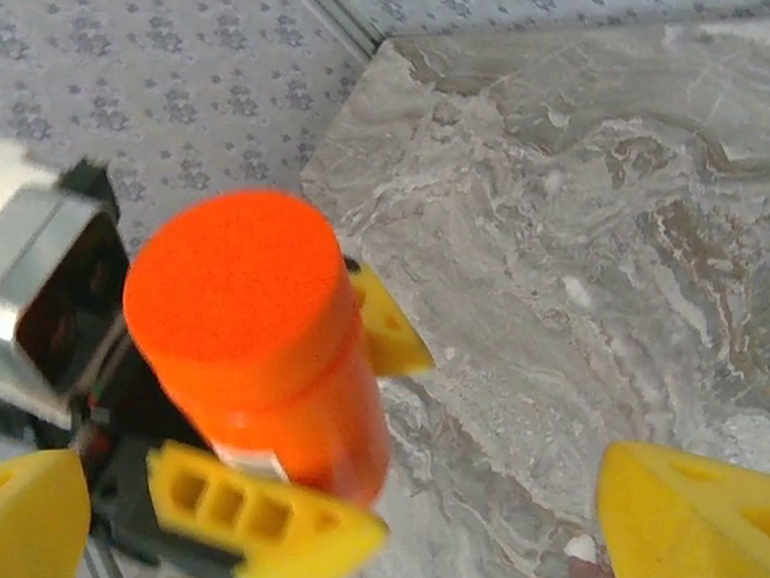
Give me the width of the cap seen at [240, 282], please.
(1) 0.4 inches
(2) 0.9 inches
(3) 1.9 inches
3

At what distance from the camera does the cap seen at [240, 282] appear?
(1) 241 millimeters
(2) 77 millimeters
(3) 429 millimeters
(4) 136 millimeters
4

